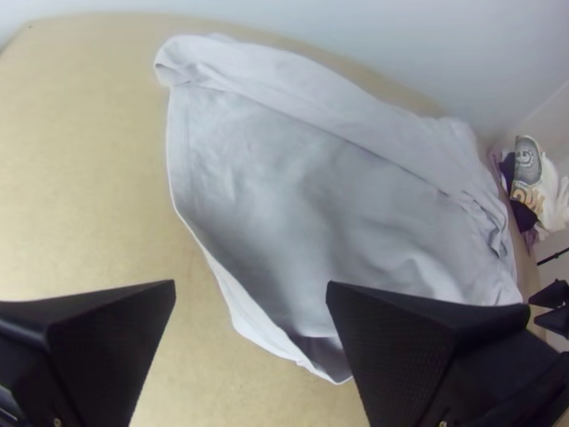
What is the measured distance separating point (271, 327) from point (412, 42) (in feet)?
2.12

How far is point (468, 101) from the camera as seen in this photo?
673 mm

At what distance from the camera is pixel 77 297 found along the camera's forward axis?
5.6 cm

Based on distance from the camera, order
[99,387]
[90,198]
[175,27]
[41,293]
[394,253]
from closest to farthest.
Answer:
[99,387] → [41,293] → [90,198] → [394,253] → [175,27]

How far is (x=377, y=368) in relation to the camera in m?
0.07

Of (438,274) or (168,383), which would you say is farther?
(438,274)

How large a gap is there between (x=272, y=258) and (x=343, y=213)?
0.09 m

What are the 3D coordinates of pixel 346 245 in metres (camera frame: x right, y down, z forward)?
(0.049, 0.025, 0.210)

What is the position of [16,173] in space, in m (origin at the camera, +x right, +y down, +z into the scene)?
(-0.206, -0.034, 0.134)

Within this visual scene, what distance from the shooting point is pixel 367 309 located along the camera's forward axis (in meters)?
0.08

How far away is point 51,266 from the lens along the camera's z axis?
0.13 metres

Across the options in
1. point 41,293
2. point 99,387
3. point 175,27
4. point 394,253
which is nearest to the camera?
point 99,387

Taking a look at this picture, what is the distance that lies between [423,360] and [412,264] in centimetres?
17.8

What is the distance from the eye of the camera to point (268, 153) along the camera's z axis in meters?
0.24

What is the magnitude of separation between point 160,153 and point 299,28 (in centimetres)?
42.3

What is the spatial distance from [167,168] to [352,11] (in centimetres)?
48.4

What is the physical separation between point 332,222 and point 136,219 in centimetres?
15.2

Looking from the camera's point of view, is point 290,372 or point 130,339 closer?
point 130,339

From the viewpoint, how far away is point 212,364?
0.492 feet

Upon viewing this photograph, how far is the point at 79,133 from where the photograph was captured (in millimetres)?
172

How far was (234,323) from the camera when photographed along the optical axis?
165 mm

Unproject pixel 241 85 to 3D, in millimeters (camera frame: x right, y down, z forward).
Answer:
(-41, -132, 256)
